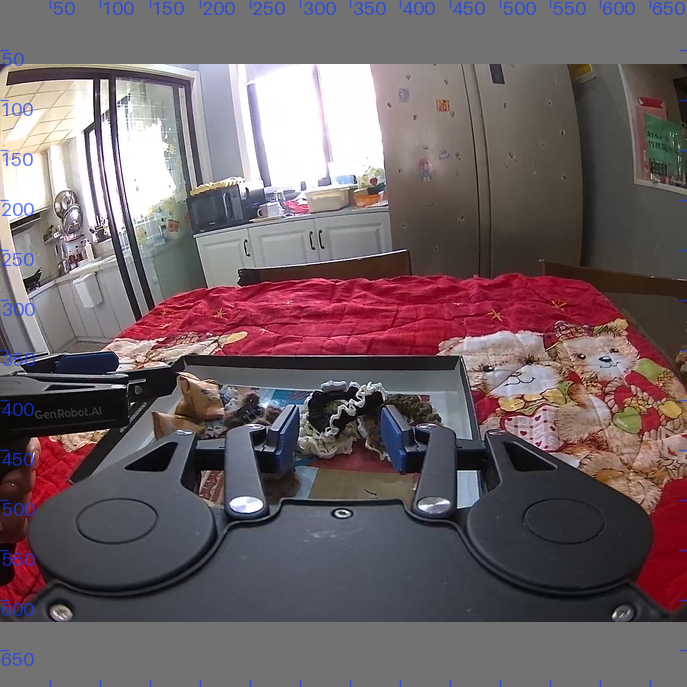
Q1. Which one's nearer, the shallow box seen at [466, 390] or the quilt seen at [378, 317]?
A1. the shallow box

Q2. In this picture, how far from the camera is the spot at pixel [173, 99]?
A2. 168 cm

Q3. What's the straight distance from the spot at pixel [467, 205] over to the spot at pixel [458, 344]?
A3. 107 cm

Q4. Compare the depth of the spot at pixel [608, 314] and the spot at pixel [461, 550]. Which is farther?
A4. the spot at pixel [608, 314]

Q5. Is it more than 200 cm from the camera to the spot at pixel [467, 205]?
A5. nope

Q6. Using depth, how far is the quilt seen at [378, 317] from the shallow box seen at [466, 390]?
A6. 23 cm

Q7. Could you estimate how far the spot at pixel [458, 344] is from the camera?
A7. 38 cm

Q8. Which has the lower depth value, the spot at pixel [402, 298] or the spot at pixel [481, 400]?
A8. the spot at pixel [481, 400]

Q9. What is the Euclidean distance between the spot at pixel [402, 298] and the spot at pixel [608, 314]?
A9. 35 cm

